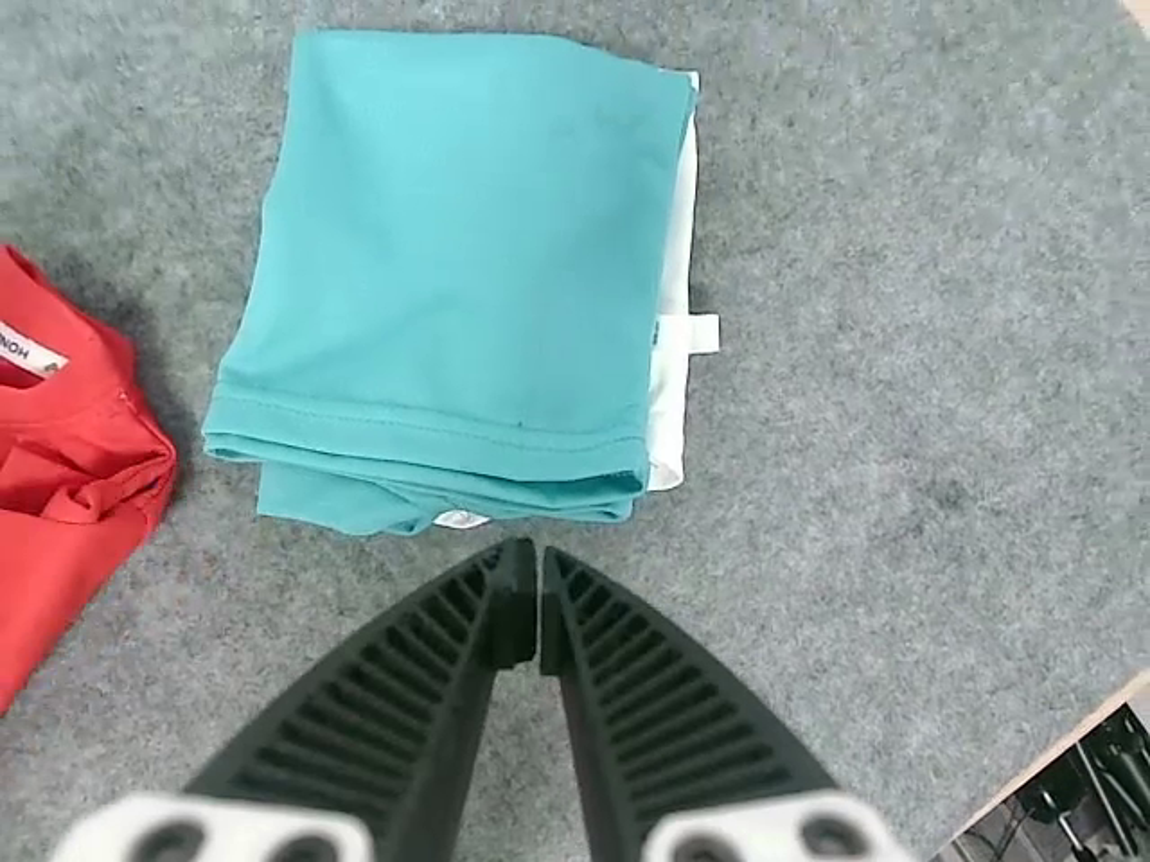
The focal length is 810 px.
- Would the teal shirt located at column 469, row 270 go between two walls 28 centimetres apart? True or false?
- True
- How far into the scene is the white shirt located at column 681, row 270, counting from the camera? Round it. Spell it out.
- Twenty-nine centimetres
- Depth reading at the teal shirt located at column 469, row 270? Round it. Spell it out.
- Twenty-seven centimetres
